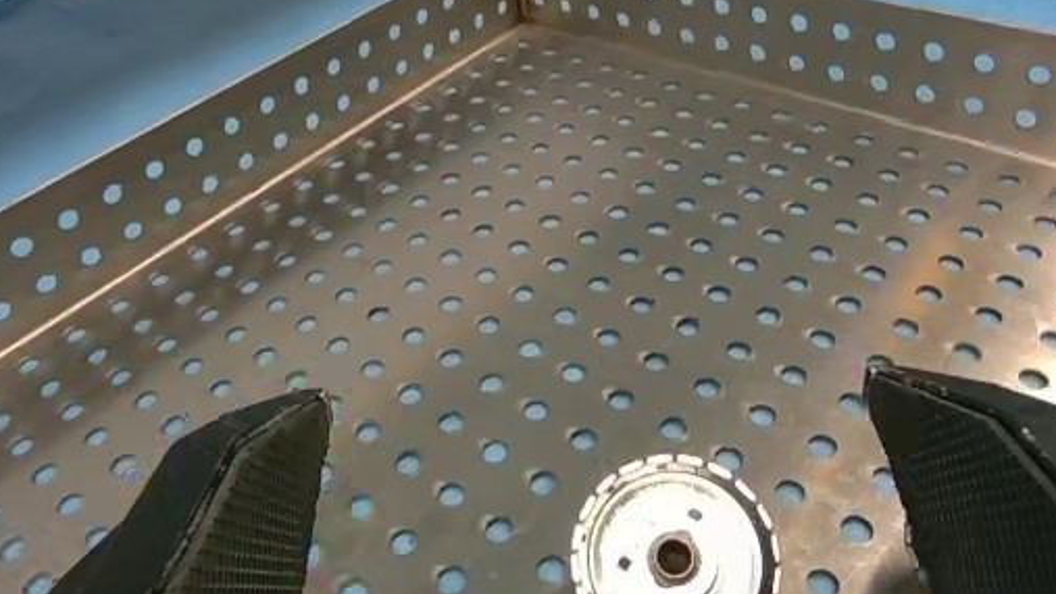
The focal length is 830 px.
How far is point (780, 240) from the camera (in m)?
0.26
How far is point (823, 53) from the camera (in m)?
0.29
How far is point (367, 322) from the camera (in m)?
0.25
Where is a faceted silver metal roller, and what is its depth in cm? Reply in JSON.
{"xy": [673, 563], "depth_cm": 15.4}
